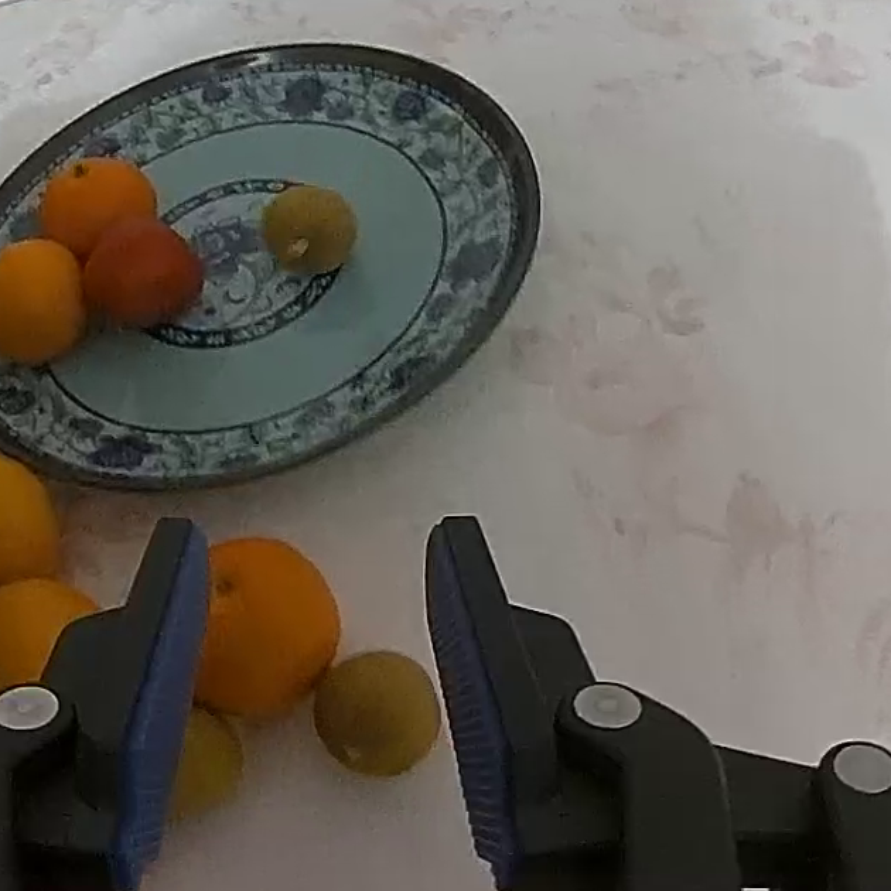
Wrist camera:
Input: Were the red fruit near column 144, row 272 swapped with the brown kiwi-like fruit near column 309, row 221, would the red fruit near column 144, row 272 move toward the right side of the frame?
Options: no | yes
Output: yes
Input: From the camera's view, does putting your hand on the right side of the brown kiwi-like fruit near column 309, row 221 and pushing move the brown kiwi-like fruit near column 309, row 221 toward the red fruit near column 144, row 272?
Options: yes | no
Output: yes
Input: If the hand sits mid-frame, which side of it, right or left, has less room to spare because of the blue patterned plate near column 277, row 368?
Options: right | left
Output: left
